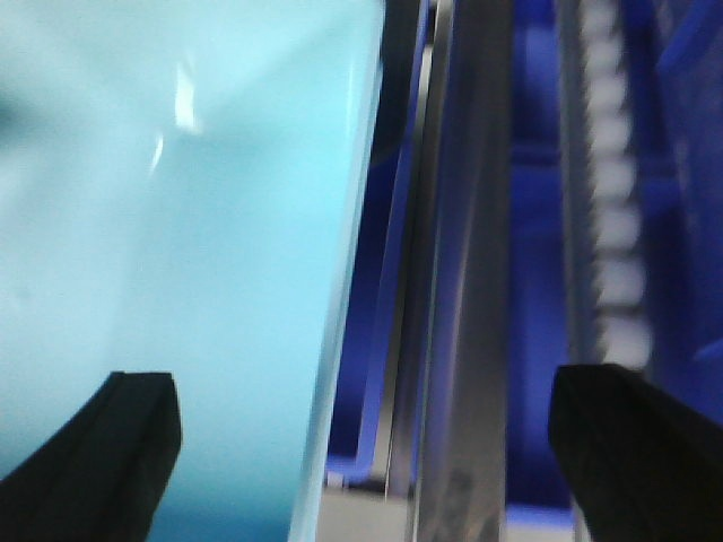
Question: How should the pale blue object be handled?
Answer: Gently, with a light grip

Question: Please report the distance between the lens and pixel (275, 447). Give it in mm.
Answer: Roughly 250mm.

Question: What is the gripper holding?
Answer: Nothing clearly visible between its fingers

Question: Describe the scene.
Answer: A large, smooth, pale blue object fills the left side of a blurry close-up view. To its right are metallic rails, a row of white rollers and deep blue surfaces. Two dark gripper fingertips show at the bottom.

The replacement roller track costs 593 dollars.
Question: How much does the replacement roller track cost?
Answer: The replacement roller track costs 593 dollars.

Question: I want to know how far the point at (469, 283) is from the camera. Give it in mm.
Answer: Roughly 289mm.

